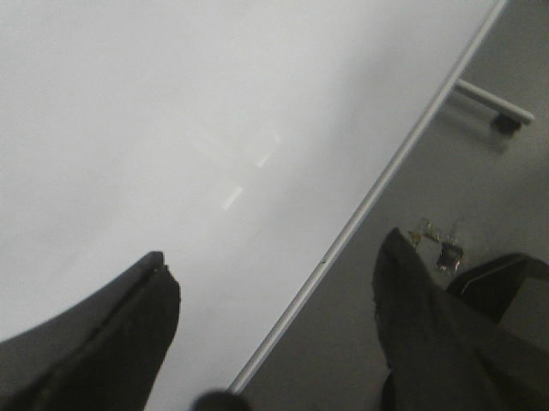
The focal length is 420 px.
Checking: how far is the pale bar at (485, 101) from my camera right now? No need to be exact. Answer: Maybe 1.16 m.
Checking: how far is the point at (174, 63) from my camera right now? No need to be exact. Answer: Maybe 0.29 m.
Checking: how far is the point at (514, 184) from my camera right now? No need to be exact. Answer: Maybe 1.11 m.
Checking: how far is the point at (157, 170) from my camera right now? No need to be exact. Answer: Maybe 0.30 m.
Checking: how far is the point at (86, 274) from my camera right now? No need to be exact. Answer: Maybe 0.29 m.
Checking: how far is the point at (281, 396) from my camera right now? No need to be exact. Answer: Maybe 1.04 m.
